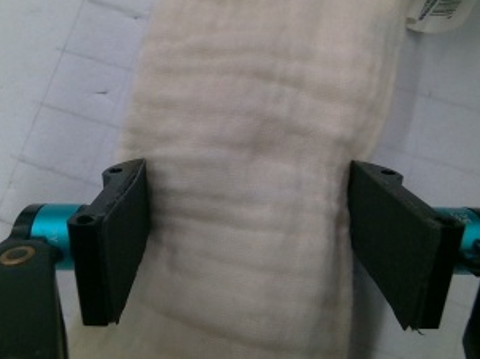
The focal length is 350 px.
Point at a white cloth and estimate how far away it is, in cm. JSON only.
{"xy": [263, 91], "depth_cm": 8.8}
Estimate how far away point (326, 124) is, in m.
0.087
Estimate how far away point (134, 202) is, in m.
0.079
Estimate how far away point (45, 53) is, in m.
0.116
